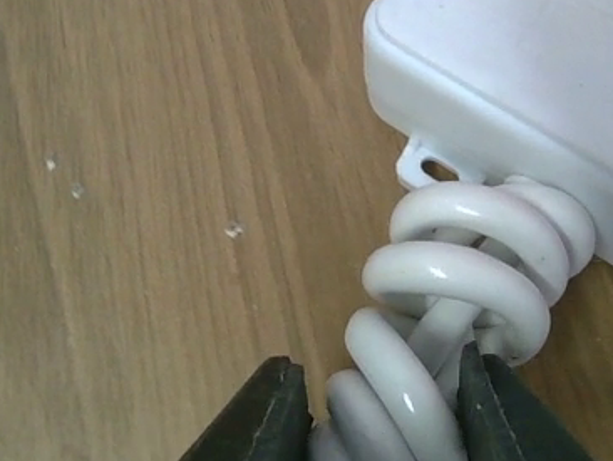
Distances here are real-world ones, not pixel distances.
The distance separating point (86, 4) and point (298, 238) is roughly seventy-four millimetres.
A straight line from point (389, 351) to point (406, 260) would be thirteen millimetres long.
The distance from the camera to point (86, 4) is one hundred forty-seven millimetres.
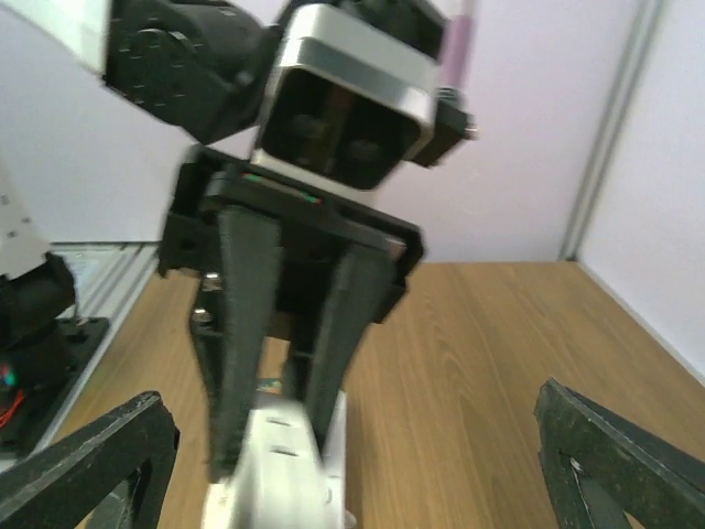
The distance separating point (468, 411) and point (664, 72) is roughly five hundred twenty-nine millimetres.
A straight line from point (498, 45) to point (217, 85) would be five hundred thirty-nine millimetres long.
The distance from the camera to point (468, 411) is four hundred fifty-three millimetres.
